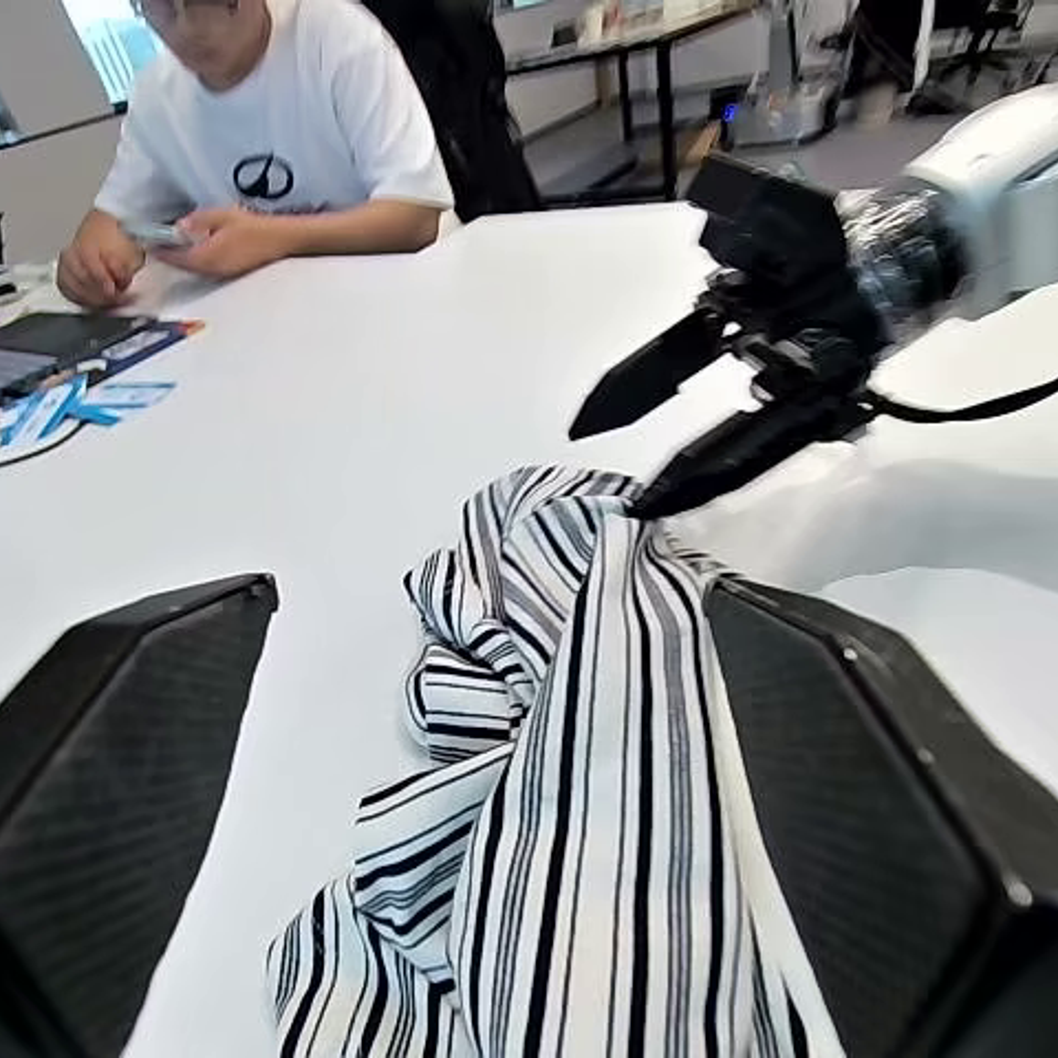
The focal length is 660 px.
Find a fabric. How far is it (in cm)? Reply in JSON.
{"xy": [325, 131], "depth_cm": 88.3}
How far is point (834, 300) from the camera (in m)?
0.246
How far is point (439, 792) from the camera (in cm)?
22.5
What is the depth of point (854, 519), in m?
0.310
